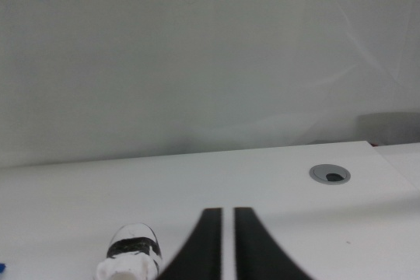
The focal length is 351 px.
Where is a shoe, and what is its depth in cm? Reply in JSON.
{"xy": [133, 255], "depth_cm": 27.7}
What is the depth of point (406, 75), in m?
0.628
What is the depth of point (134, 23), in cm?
51.6
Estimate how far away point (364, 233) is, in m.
0.392
